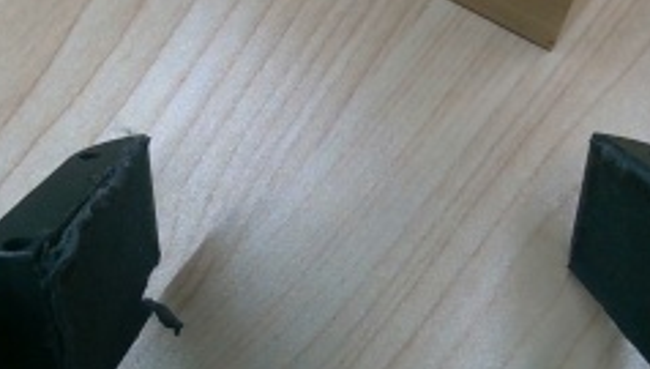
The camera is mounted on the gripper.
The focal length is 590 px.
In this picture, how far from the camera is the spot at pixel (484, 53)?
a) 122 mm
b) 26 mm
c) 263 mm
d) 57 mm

a

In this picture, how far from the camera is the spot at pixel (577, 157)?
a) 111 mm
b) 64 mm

a

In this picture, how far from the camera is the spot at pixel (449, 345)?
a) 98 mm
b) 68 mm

a

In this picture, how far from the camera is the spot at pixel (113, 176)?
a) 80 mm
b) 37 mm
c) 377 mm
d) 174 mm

a

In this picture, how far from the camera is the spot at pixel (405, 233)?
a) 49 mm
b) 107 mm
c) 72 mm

b

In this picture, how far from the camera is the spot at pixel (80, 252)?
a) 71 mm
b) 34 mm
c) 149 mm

a

